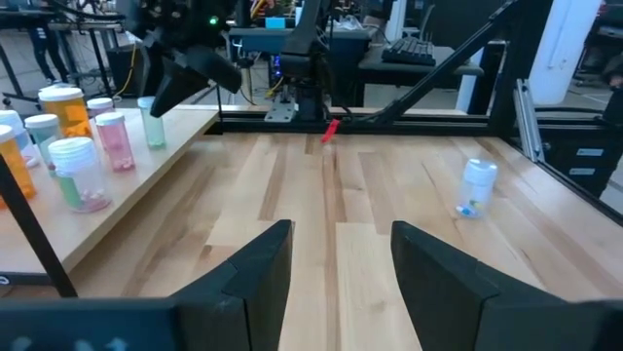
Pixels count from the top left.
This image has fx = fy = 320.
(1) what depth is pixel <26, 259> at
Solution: I'd estimate 231 millimetres.
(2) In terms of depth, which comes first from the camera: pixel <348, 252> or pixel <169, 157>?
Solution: Looks like pixel <348, 252>.
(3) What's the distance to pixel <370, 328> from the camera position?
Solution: Somewhere near 237 millimetres.
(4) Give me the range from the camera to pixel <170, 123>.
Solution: The camera is 504 millimetres from pixel <170, 123>.
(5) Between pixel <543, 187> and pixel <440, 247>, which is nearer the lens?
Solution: Looks like pixel <440, 247>.
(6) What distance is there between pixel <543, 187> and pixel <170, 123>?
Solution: That's roughly 558 millimetres.
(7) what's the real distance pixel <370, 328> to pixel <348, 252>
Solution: About 85 millimetres apart.
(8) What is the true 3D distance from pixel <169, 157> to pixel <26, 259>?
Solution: I get 186 millimetres.
